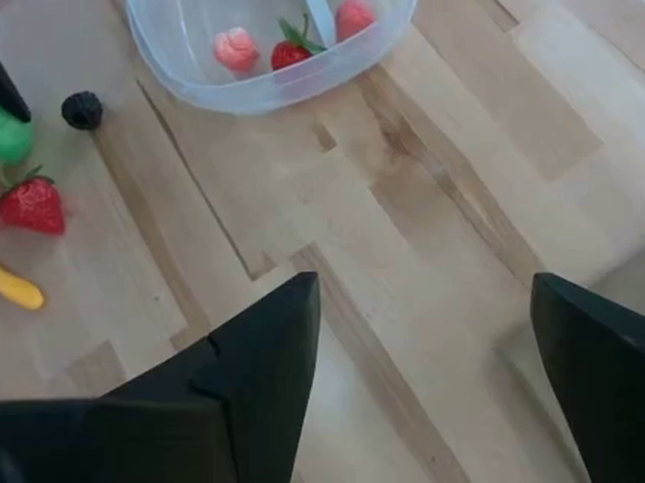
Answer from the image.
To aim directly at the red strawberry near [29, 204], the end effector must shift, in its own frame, down.
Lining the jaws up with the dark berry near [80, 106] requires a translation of 21.0 centimetres to the left and 1.0 centimetres up.
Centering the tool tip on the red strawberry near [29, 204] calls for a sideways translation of 22.4 centimetres to the left.
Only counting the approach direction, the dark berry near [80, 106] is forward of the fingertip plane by 22.0 centimetres.
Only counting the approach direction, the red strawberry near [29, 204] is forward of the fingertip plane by 17.3 centimetres.
